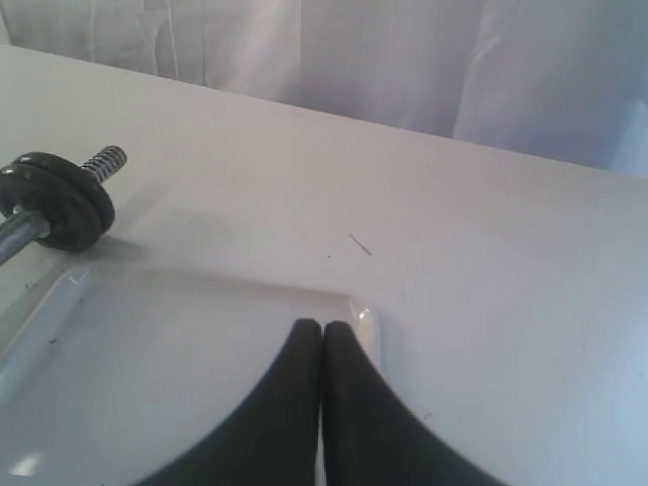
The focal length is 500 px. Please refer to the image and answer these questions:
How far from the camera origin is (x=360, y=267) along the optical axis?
1.486 feet

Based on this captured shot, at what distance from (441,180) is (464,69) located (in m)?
0.18

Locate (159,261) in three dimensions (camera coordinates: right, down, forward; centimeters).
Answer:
(-14.5, 3.6, 44.4)

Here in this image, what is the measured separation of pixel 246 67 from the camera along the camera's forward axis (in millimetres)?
747

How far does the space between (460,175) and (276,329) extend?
12.38 inches

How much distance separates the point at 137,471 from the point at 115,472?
1.2 cm

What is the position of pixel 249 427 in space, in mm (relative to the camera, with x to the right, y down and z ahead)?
(-11, 30, 73)

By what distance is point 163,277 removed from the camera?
42.8cm

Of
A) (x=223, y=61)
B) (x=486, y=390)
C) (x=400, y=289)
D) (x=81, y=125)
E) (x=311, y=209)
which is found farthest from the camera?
(x=223, y=61)

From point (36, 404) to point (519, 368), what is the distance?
1.108 feet

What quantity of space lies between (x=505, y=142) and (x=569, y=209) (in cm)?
17.6

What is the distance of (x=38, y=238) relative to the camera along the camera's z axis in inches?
16.53

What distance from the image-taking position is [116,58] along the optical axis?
0.82m

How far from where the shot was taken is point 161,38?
0.77 metres

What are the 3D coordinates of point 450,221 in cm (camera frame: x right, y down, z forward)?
(13.2, 0.0, 51.9)

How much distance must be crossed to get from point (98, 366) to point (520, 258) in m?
0.38

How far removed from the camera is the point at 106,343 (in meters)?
0.37

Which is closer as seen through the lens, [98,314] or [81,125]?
[98,314]

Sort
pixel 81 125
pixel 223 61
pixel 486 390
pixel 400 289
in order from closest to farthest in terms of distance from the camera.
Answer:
pixel 486 390, pixel 400 289, pixel 81 125, pixel 223 61

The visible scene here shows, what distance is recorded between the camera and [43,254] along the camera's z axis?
17.46 inches

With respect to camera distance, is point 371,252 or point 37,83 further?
point 37,83

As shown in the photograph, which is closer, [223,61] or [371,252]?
[371,252]

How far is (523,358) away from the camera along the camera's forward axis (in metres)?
0.38
